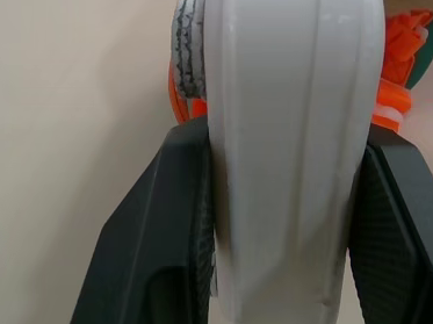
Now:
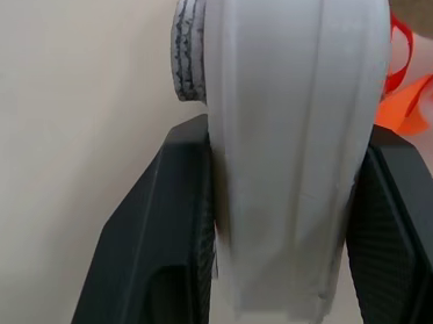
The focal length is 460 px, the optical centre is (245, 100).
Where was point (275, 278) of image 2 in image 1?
moved
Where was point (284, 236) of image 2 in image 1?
moved
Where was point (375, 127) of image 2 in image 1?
on the gripper
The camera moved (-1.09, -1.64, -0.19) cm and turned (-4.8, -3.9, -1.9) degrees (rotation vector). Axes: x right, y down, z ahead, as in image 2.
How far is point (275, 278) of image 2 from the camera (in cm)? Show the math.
Same point in image 1: it moved, so can't triangulate
Depth by eye ≈ 8.2 cm
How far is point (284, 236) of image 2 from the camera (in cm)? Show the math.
Same point in image 1: it moved, so can't triangulate
Depth by eye ≈ 7.5 cm
